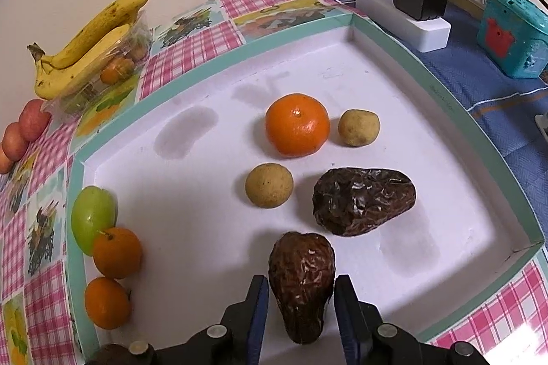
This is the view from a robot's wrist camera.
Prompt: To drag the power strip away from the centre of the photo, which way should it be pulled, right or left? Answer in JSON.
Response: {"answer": "right"}

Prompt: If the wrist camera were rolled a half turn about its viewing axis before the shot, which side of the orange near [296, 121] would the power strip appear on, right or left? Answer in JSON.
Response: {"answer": "left"}

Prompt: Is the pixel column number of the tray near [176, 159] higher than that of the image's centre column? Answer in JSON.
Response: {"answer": "no"}

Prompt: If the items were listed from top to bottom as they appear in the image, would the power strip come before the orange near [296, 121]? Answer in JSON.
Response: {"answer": "yes"}

